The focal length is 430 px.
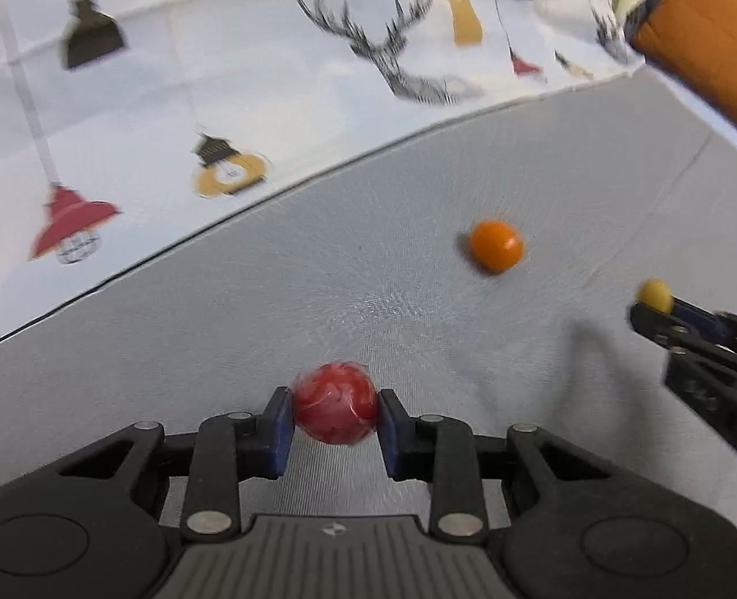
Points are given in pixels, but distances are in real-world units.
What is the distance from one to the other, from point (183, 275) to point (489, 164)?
0.284 meters

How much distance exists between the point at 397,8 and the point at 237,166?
283 mm

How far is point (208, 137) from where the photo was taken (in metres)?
0.333

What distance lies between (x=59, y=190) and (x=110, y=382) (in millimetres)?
176

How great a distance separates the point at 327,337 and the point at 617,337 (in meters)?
0.205

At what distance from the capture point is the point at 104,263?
264 millimetres

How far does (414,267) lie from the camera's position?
0.292 m

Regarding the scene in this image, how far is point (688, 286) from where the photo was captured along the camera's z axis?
1.031 ft

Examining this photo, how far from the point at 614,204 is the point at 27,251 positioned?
1.728 ft

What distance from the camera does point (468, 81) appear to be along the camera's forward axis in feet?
1.542

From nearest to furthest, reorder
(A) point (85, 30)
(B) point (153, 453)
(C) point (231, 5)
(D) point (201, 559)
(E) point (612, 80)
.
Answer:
(D) point (201, 559), (B) point (153, 453), (A) point (85, 30), (C) point (231, 5), (E) point (612, 80)

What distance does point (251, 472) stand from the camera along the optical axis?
3.73 inches

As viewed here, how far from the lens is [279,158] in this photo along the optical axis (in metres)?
0.342

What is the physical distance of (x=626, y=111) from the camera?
0.528 meters

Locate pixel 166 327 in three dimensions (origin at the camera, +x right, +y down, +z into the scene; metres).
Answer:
(-0.124, 0.018, 0.241)

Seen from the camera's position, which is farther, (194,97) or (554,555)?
(194,97)

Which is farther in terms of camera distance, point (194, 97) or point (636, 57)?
point (636, 57)

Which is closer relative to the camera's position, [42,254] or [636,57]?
[42,254]

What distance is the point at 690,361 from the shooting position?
15.6 cm

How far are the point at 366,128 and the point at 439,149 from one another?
0.072 metres

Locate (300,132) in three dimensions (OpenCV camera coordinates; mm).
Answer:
(-60, -150, 361)

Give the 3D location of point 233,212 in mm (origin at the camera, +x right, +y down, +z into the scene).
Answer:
(-101, -66, 305)

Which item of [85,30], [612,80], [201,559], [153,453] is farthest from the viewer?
[612,80]
